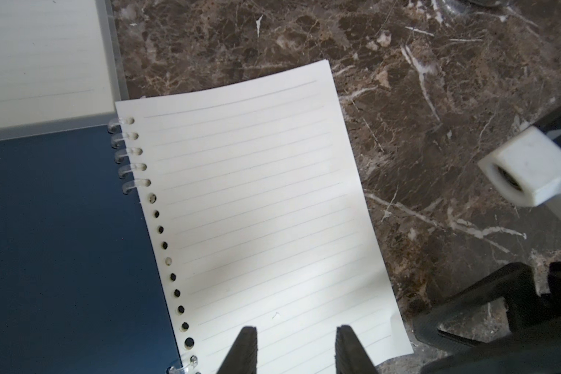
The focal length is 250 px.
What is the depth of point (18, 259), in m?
0.14
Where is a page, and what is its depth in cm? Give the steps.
Pixel: (263, 235)
Edges: (159, 271), (367, 211)
Apparent size = √((367 - 159)² + (271 - 211)²) = 216 px
Real size ≈ 15.0 cm
Depth = focal length × real size / apparent size = 250 × 15.0 / 216 = 17.4 cm
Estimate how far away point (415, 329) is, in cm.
17.3
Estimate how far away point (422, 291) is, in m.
0.19
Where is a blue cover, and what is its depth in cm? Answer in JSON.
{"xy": [63, 348], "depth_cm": 14.0}
